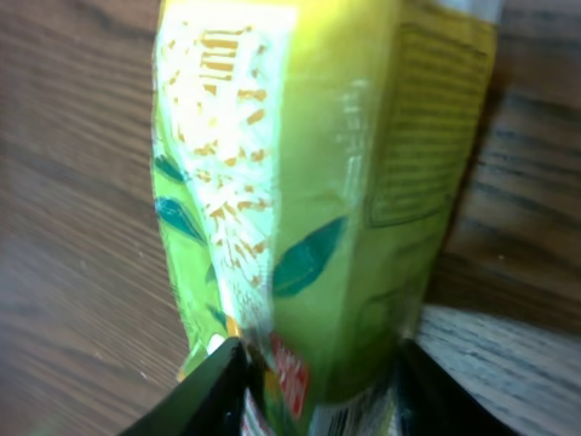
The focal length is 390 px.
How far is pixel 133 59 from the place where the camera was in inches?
5.55

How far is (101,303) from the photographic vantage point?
0.636 feet

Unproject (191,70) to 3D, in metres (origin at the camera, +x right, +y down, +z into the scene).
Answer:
(-0.019, -0.029, 0.079)

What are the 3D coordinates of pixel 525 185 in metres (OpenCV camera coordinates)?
(0.055, -0.008, 0.088)

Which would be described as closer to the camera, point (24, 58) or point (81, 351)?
point (24, 58)

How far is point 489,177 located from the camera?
0.300 feet

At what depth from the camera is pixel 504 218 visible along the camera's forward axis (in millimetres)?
92

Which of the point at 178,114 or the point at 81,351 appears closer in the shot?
the point at 178,114

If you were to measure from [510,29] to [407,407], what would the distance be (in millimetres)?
85

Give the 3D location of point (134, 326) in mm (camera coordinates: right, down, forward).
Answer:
(-71, 50, 185)

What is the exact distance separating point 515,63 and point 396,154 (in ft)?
0.123

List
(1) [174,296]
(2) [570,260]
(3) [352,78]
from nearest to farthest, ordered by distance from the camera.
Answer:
(3) [352,78]
(2) [570,260]
(1) [174,296]

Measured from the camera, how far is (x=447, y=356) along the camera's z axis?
10.9 centimetres

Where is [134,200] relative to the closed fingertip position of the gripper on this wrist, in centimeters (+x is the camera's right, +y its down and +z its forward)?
(-6.8, -4.1, 6.6)

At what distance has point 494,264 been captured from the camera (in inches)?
3.79

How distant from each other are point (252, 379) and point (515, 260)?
0.069m

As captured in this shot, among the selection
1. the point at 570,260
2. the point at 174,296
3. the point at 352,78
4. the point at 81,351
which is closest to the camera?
the point at 352,78

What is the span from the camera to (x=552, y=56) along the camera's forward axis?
0.079m

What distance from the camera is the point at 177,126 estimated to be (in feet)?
0.279

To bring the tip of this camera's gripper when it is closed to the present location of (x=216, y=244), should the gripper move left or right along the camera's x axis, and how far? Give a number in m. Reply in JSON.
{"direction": "left", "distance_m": 0.023}

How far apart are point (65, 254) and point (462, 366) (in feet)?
0.600

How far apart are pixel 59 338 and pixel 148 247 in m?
0.106

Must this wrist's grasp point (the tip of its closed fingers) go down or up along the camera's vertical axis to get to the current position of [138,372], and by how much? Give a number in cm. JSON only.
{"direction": "down", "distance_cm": 4.0}

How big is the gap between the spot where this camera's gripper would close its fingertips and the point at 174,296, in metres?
0.088

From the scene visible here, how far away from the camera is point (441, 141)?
0.276 feet

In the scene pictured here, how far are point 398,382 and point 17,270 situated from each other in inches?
8.88
